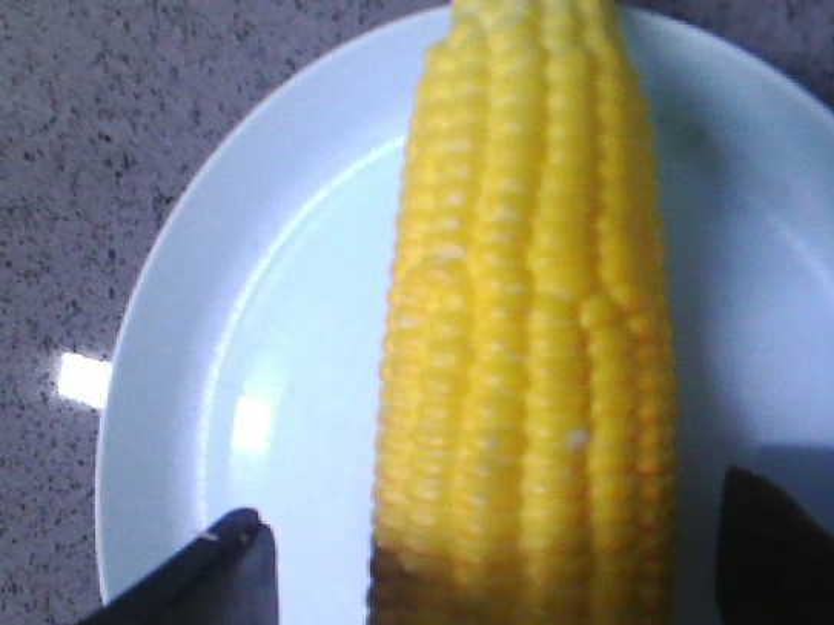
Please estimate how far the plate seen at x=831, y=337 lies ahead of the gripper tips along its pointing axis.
1.5 centimetres
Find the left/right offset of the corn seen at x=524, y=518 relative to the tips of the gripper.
right 0.2 centimetres
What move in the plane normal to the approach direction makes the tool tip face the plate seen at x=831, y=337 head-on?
right 5.1 centimetres, up 3.1 centimetres
